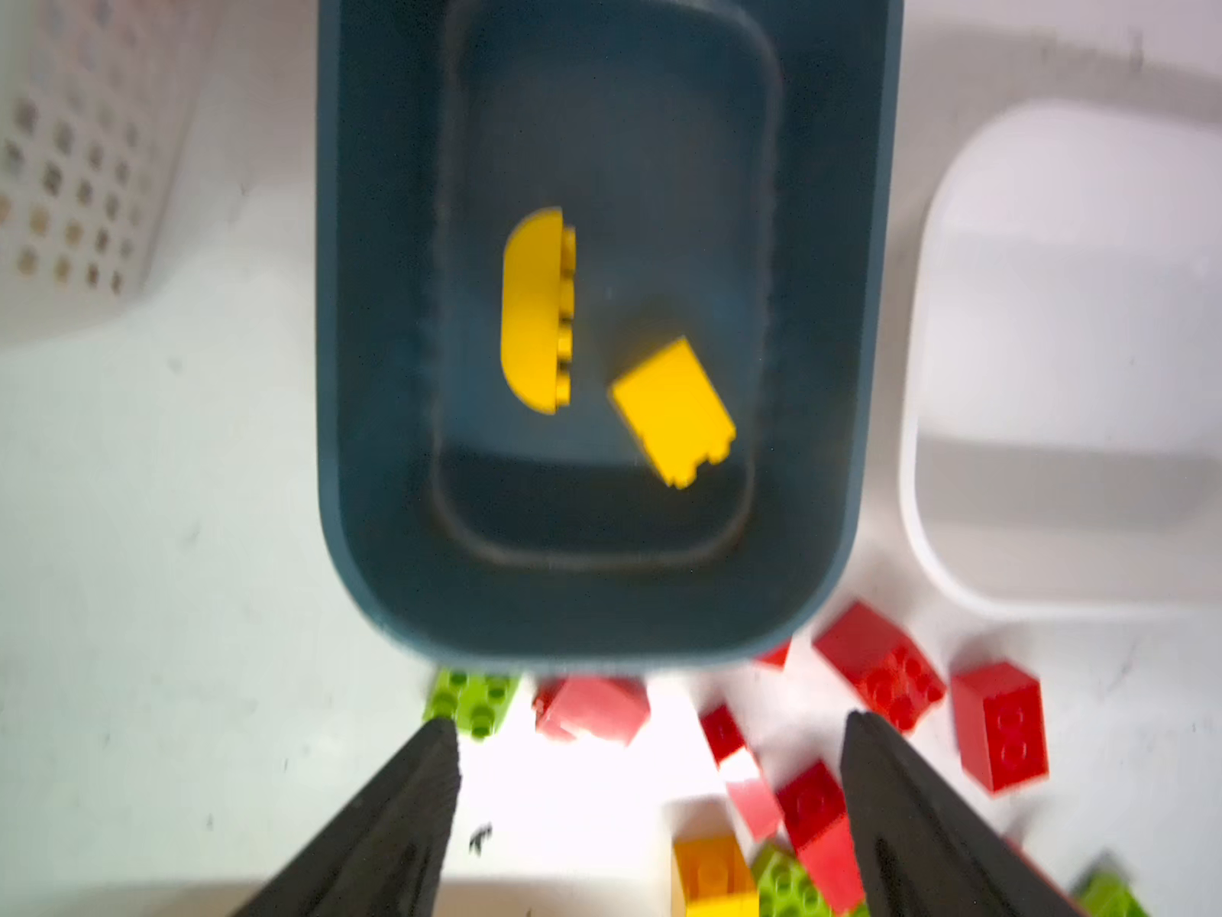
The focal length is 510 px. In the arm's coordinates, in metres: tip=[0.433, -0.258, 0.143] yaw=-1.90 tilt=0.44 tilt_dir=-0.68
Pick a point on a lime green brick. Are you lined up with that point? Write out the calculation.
Lime green brick: at (468, 698)
Going straight down, the gripper lands at: (610, 562)
Offset right in the image ≈ -0.058 m
Offset up in the image ≈ -0.049 m
Image right, in the arm's axes = (cos(yaw), sin(yaw)) = (cos(-1.90), sin(-1.90)) = (-0.323, -0.946)
Image up, in the arm's axes = (-sin(yaw), cos(yaw)) = (0.946, -0.323)
Move = offset right · image right + offset up · image up = -0.058 · (-0.323, -0.946) + (-0.049) · (0.946, -0.323) = (-0.028, 0.071) m
Target = tip + move = (0.433, -0.258) + (-0.028, 0.071) = (0.405, -0.187) m
Length of the move = √((-0.028)² + 0.071²) = 0.076 m
Lined up (within 0.02 m)? 0.076 ≥ 0.02, so no
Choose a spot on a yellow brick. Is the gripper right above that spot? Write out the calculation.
Yellow brick: at (712, 880)
Going straight down, the gripper lands at: (610, 562)
Offset right in the image ≈ 0.043 m
Offset up in the image ≈ -0.131 m
Image right, in the arm's axes = (cos(yaw), sin(yaw)) = (cos(-1.90), sin(-1.90)) = (-0.323, -0.946)
Image up, in the arm's axes = (-sin(yaw), cos(yaw)) = (0.946, -0.323)
Move = offset right · image right + offset up · image up = 0.043 · (-0.323, -0.946) + (-0.131) · (0.946, -0.323) = (-0.138, 0.002) m
Target = tip + move = (0.433, -0.258) + (-0.138, 0.002) = (0.295, -0.256) m
Length of the move = √((-0.138)² + 0.002²) = 0.138 m
Lined up (within 0.02 m)? 0.138 ≥ 0.02, so no
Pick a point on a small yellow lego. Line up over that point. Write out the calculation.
Small yellow lego: at (667, 399)
Going straight down, the gripper lands at: (610, 562)
Offset right in the image ≈ 0.019 m
Offset up in the image ≈ 0.064 m
Image right, in the arm's axes = (cos(yaw), sin(yaw)) = (cos(-1.90), sin(-1.90)) = (-0.323, -0.946)
Image up, in the arm's axes = (-sin(yaw), cos(yaw)) = (0.946, -0.323)
Move = offset right · image right + offset up · image up = 0.019 · (-0.323, -0.946) + 0.064 · (0.946, -0.323) = (0.054, -0.039) m
Target = tip + move = (0.433, -0.258) + (0.054, -0.039) = (0.487, -0.297) m
Length of the move = √(0.054² + (-0.039)²) = 0.067 m
Lined up before moving (within 0.02 m)? 0.067 ≥ 0.02, so no
